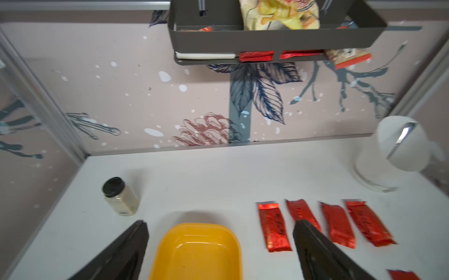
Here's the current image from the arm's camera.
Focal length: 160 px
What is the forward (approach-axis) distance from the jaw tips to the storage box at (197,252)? About 13.9 cm along the axis.
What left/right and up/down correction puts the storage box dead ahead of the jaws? Move the gripper 5.5 cm to the left and 28.0 cm down.
